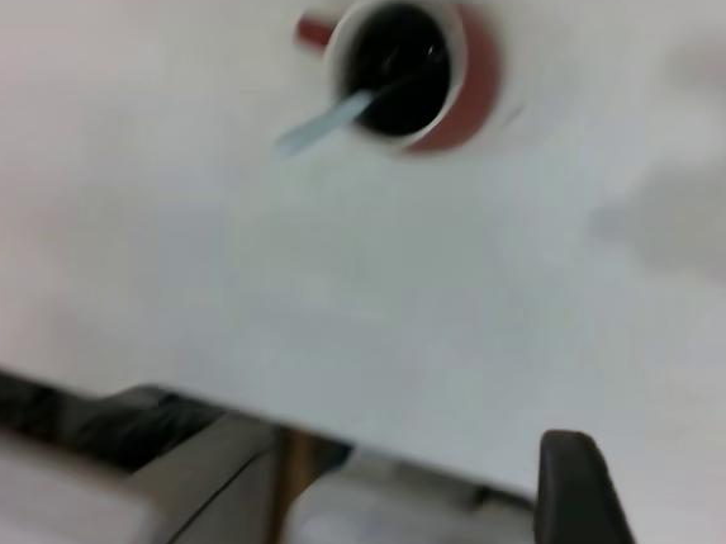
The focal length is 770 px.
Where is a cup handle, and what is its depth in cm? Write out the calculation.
Location: (313, 32)
Edge pixels: (308, 46), (319, 18)
Apparent size = √((319 − 308)² + (46 − 18)²) = 30 px
Physical size ≈ 1.9 cm
Distance from the camera = focal length × physical size / apparent size = 770 × 1.9 / 30 = 48.8 cm
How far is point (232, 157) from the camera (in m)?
0.582
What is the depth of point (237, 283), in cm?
59.7
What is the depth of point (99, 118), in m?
0.617
